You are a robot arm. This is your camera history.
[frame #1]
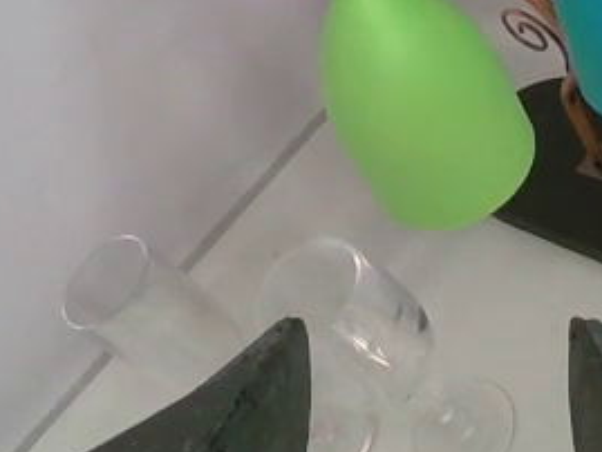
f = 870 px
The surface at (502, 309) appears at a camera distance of 0.561m.
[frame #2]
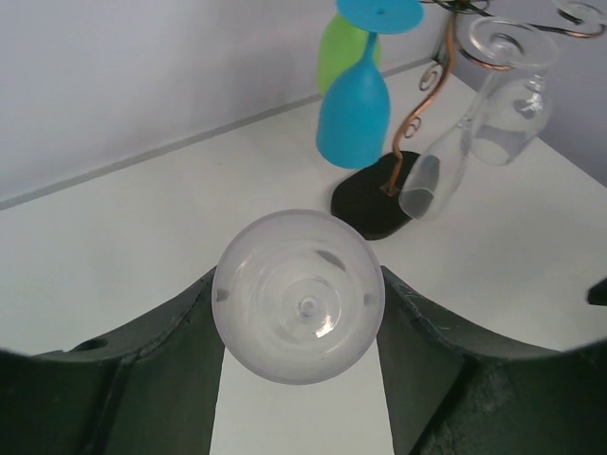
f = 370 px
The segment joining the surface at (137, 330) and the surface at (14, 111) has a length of 0.598m.
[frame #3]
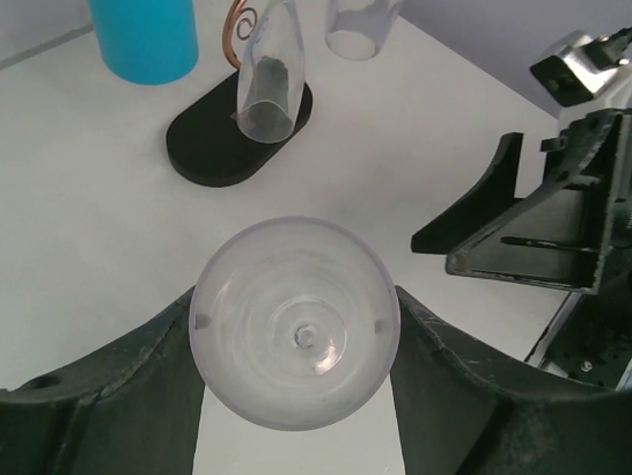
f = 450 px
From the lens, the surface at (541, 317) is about 0.504m away.
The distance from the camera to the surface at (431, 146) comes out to 0.614m.
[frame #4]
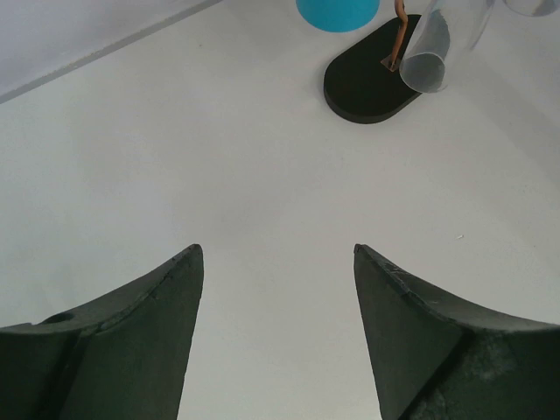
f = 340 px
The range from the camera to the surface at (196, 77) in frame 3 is 0.619m.
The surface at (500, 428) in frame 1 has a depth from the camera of 0.513m.
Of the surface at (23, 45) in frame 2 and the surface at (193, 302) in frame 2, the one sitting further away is the surface at (23, 45) in frame 2.
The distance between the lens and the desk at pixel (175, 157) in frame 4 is 0.476m.
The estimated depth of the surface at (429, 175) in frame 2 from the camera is 0.406m.
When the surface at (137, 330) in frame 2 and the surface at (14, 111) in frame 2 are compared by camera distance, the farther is the surface at (14, 111) in frame 2.
